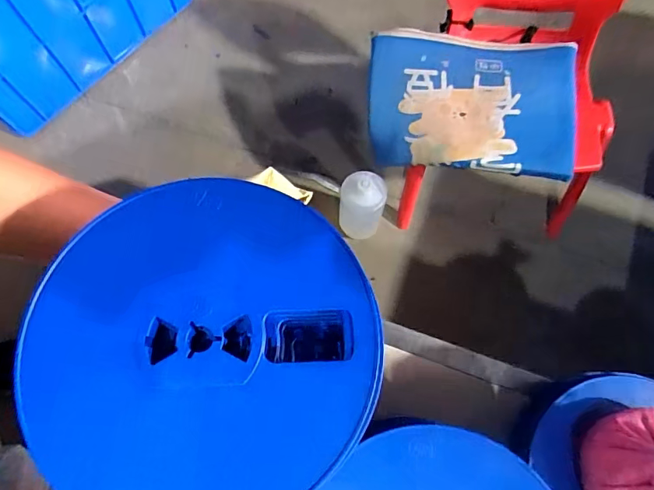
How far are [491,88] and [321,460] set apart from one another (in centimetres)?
74.8

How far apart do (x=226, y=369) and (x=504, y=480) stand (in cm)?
18.8

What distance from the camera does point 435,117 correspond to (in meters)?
0.810

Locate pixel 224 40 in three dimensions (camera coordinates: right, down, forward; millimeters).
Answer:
(-257, -514, 1186)

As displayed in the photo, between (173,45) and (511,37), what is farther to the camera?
(173,45)

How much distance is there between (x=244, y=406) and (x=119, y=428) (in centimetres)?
5.9

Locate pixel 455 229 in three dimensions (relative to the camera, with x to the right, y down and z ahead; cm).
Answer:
(27.4, -3.4, 100.6)

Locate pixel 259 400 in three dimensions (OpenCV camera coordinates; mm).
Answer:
(-33, 76, 231)

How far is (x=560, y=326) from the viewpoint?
916mm

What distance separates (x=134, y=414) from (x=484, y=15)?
0.876 metres

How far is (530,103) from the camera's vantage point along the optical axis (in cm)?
79.4

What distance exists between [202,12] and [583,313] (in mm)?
1130

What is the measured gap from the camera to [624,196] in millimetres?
1037

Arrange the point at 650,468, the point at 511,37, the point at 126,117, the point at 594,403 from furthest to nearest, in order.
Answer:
1. the point at 126,117
2. the point at 511,37
3. the point at 594,403
4. the point at 650,468

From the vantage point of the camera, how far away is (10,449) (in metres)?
0.763

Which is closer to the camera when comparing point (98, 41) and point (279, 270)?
point (279, 270)

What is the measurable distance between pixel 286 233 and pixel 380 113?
63.3 centimetres

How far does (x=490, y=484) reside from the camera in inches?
11.48

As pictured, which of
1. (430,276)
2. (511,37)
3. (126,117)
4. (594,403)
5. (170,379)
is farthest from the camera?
(126,117)

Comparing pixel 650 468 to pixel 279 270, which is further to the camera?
pixel 650 468

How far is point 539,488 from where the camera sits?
29.0cm

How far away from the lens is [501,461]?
29.4cm

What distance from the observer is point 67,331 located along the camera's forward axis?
24.2 cm
